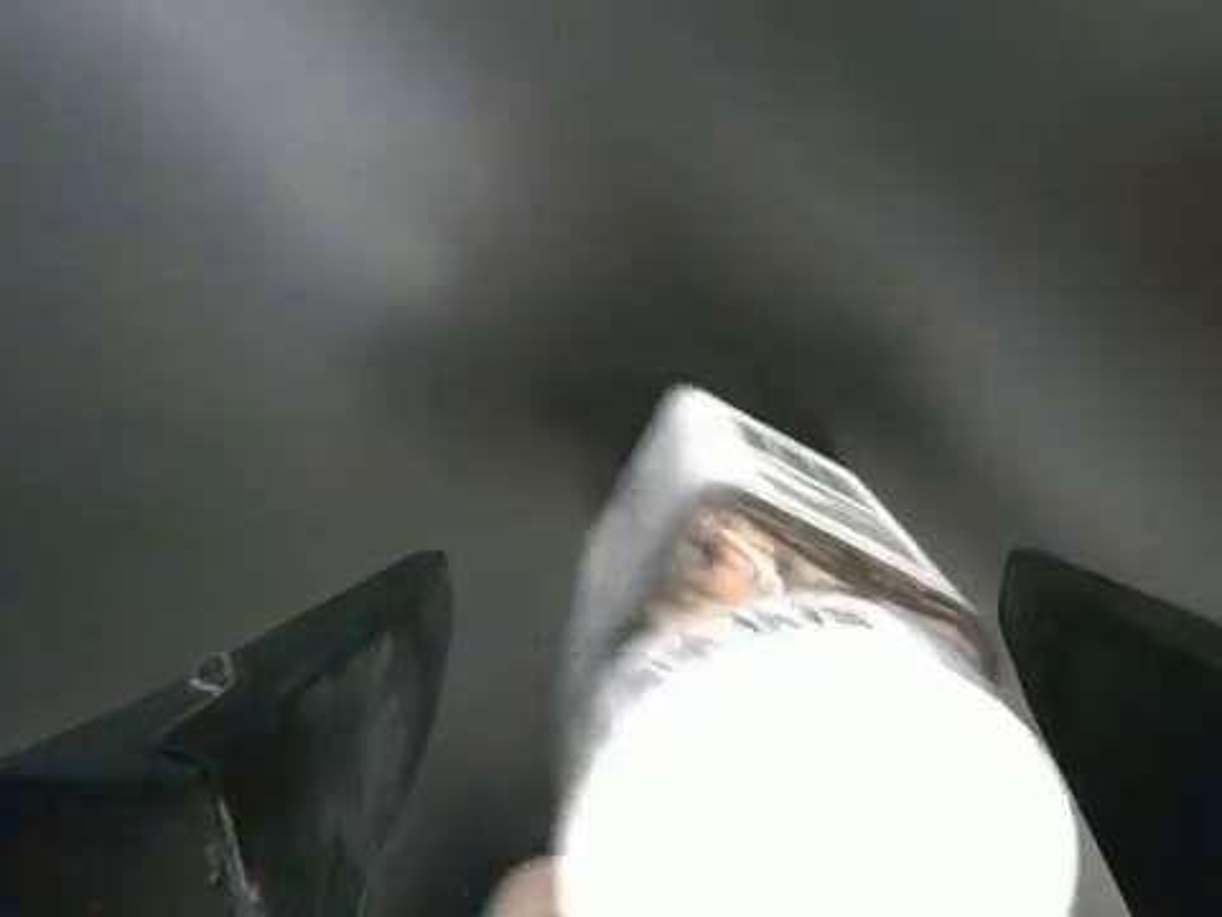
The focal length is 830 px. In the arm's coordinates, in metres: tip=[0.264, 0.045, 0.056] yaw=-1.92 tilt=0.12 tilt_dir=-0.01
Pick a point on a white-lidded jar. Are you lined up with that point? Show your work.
White-lidded jar: at (800, 689)
Going straight down, the gripper lands at: (748, 593)
Offset right in the image ≈ 0.002 m
Offset up in the image ≈ 0.009 m, after correcting for the viewing angle (in raw pixels, the point is below the landing spot)
Image right, in the arm's axes = (cos(yaw), sin(yaw)) = (cos(-1.92), sin(-1.92)) = (-0.342, -0.940)
Image up, in the arm's axes = (-sin(yaw), cos(yaw)) = (0.940, -0.342)
Move = offset right · image right + offset up · image up = 0.002 · (-0.342, -0.940) + 0.009 · (0.940, -0.342) = (0.008, -0.005) m
Target = tip + move = (0.264, 0.045) + (0.008, -0.005) = (0.272, 0.040) m
Length of the move = √(0.008² + (-0.005)²) = 0.009 m
Lined up (within 0.02 m)? 0.009 < 0.02, so yes
